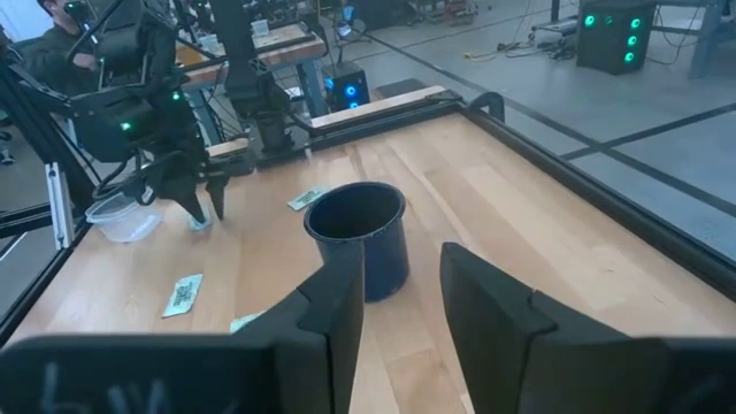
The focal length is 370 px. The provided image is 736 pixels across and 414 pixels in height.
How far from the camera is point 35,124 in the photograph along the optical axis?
0.597m

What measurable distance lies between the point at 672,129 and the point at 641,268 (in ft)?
8.309

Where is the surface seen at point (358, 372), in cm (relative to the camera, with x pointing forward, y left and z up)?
(31.8, 0.7, -14.1)

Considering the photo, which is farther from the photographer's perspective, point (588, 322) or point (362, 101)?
point (362, 101)

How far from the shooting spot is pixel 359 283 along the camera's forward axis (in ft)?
0.290

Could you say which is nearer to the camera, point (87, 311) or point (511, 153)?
point (87, 311)

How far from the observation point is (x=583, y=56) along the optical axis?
11.048ft

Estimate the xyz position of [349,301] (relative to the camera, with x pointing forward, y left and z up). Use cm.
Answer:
(7.6, 0.4, -1.9)

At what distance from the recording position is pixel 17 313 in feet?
1.561

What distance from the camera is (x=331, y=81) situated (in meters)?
2.801

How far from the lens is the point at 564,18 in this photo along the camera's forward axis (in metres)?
4.089

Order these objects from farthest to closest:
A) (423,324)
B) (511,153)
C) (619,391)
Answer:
(511,153), (423,324), (619,391)

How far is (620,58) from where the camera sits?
3060mm

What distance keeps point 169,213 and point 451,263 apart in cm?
64.4

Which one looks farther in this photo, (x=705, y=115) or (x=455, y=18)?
(x=455, y=18)

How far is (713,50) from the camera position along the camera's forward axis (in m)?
2.805

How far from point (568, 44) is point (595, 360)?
452.0 centimetres

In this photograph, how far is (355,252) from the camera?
0.099 meters

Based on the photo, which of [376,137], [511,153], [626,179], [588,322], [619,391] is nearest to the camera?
[619,391]

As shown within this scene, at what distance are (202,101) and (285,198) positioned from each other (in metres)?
1.600

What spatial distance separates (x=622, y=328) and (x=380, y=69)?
4610 millimetres

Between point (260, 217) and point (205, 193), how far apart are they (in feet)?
0.557

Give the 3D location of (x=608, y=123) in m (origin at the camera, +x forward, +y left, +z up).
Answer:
(2.445, -1.602, 0.547)
